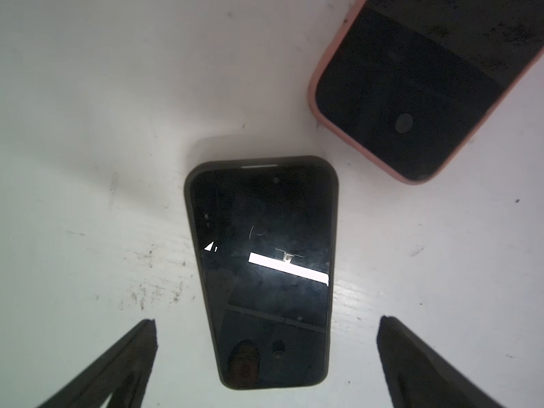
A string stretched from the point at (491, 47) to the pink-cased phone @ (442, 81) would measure two centimetres.
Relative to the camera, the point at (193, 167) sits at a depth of twelve centimetres.
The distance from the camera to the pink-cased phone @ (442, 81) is ten centimetres.
